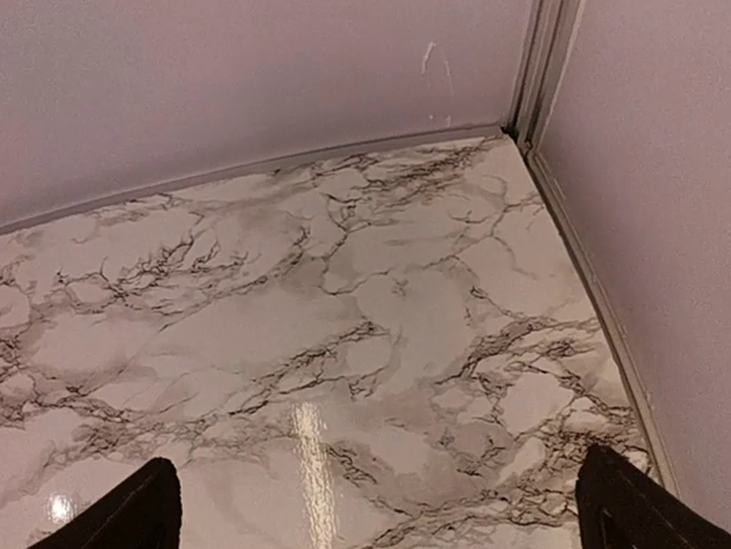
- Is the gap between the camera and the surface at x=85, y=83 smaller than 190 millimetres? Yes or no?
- No
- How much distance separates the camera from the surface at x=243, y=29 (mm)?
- It's about 333 millimetres away.
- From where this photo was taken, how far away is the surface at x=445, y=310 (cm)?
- Close to 35.3 centimetres.
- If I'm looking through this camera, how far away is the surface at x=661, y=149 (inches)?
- About 10.9 inches from the camera.
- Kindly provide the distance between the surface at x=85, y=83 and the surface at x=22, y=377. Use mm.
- Somewhere around 266 millimetres.
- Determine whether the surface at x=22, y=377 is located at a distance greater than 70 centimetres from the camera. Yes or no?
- No
